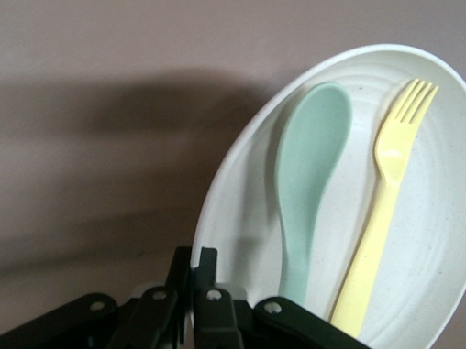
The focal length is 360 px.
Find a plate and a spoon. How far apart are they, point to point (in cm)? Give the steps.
Plate: pixel (439, 221), depth ≈ 22.2 cm
Spoon: pixel (316, 134), depth ≈ 16.8 cm
Difference across the image ≈ 10.8 cm
Depth difference = 22.2 - 16.8 = 5.4 cm
Distance = √(difference across the image² + depth difference²) = √(10.8² + 5.4²) = 12.1 cm
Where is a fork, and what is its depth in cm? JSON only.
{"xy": [394, 139], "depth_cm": 19.5}
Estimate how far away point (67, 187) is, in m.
0.196
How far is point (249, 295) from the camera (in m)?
0.180
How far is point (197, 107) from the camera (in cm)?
22.4
